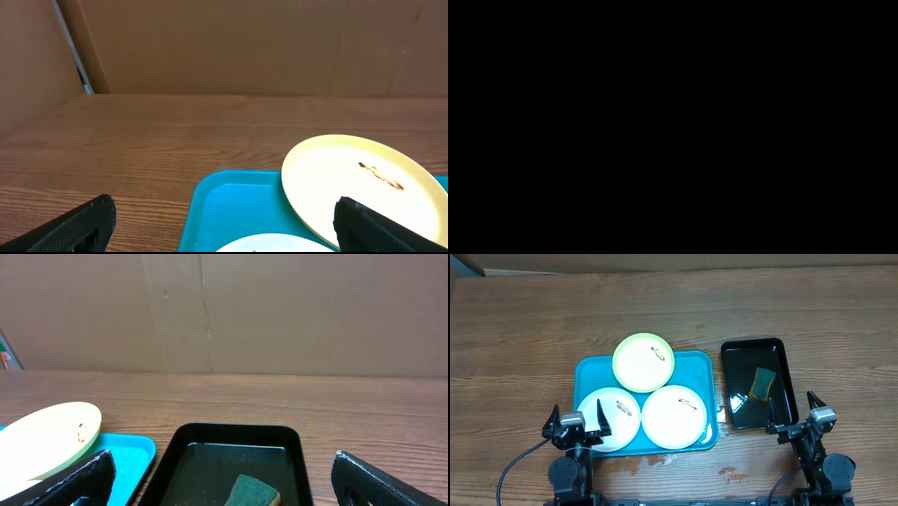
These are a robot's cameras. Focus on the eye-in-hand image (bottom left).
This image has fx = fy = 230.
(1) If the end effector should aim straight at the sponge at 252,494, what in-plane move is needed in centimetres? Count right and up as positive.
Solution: (3.4, -15.4)
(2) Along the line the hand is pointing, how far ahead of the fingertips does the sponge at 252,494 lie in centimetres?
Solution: 10.7
